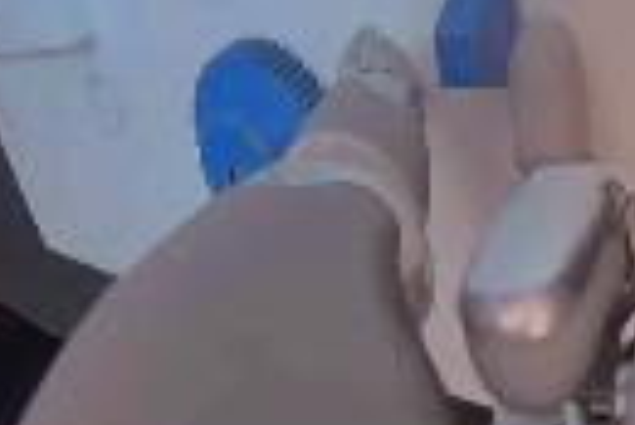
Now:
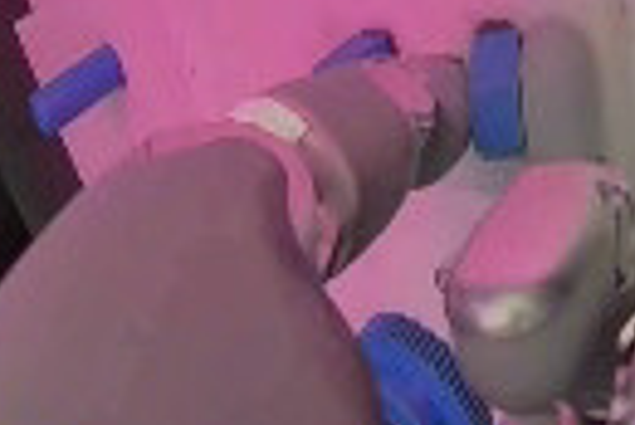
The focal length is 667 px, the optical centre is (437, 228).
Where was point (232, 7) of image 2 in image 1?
out of view
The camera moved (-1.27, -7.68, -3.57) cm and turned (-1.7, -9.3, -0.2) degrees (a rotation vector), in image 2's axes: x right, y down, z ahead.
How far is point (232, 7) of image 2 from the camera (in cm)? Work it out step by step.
Match in image 1: out of view, so can't triangulate
Estimated depth: about 20.8 cm
